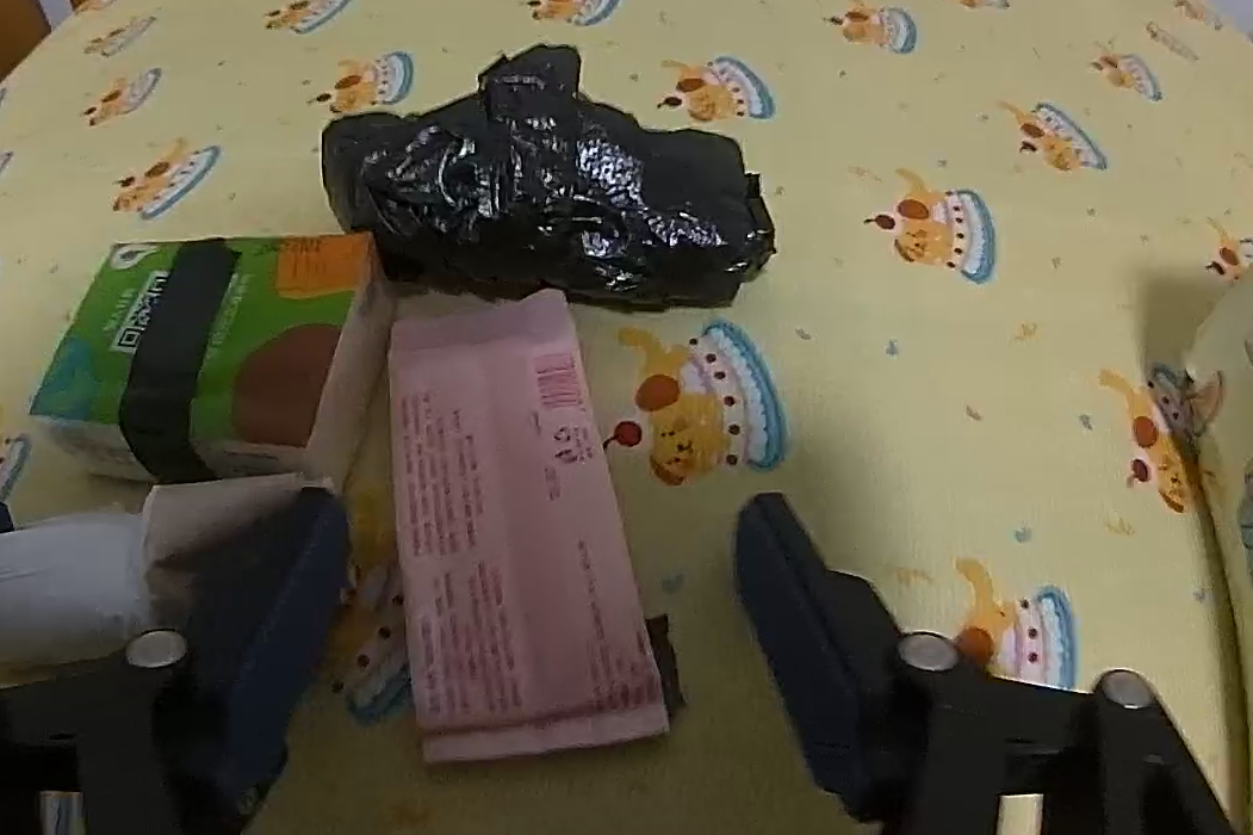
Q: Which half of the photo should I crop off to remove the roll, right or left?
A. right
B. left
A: B
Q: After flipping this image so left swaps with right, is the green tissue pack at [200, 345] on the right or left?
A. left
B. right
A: B
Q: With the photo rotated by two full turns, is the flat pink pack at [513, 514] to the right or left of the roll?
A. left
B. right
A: B
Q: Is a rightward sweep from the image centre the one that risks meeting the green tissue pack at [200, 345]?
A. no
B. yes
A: A
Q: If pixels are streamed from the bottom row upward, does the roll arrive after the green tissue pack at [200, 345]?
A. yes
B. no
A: B
